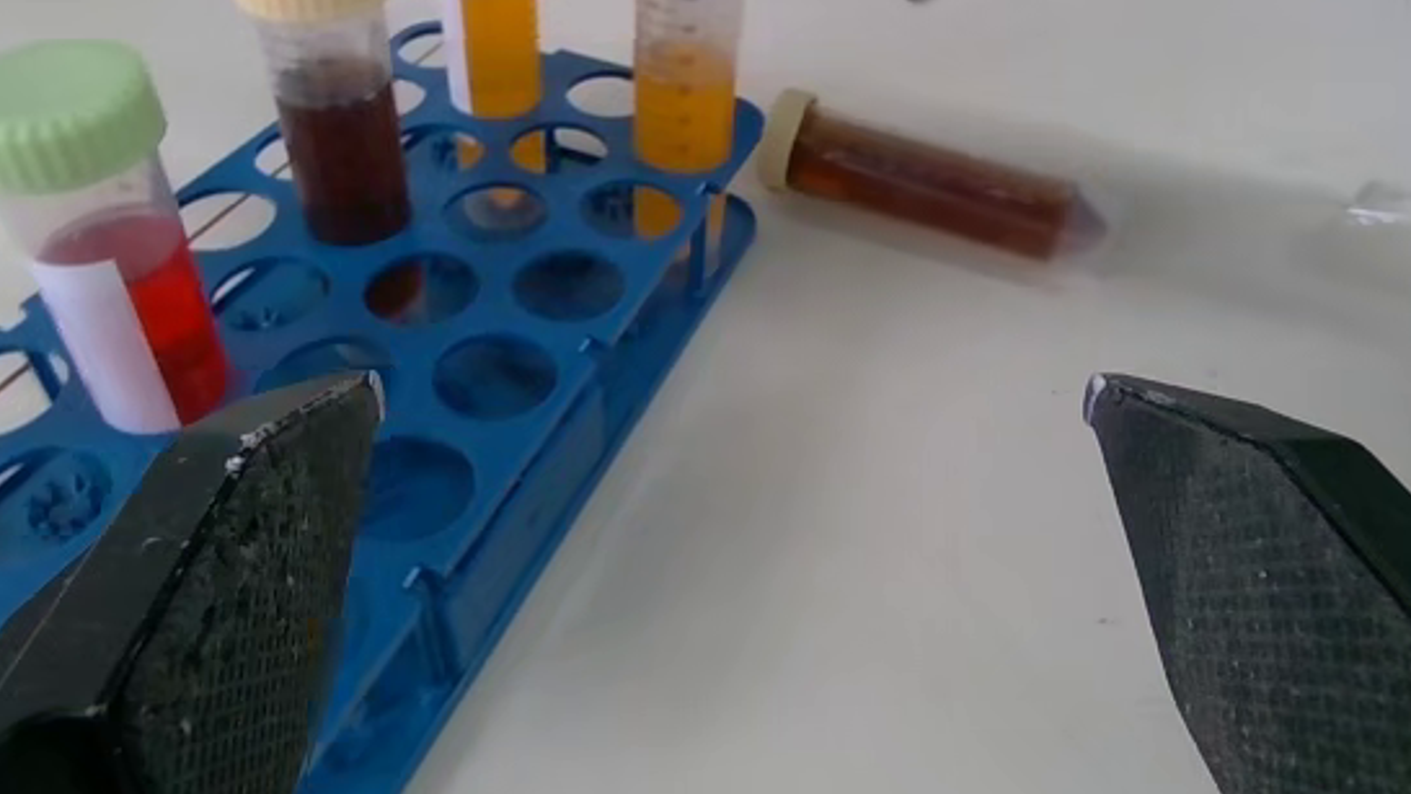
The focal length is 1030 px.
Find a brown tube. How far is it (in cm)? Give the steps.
Location: (820, 153)
Opposite edges: (920, 222), (941, 147)
Span in pixels = sqrt((941 - 920)^2 + (222 - 147)^2) = 78 px
Real span ≈ 2.6 cm
Depth = focal length * real span / span in pixels = 1030 * 2.6 / 78 = 34.3 cm
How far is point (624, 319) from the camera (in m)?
0.243
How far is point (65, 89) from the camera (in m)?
0.174
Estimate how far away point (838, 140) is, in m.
0.341
